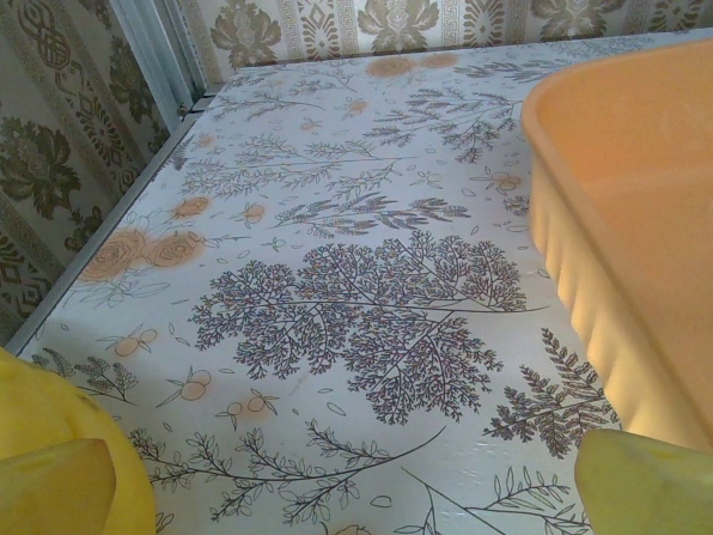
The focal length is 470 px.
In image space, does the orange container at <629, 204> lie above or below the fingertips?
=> The orange container at <629, 204> appears above the fingertips in the image.
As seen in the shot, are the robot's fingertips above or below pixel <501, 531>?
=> The robot's fingertips appear above pixel <501, 531> in the shot.
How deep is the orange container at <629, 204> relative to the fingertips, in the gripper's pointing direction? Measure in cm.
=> Roughly 15 cm ahead of the tips.
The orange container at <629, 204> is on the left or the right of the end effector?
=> It's right for the orange container at <629, 204>.
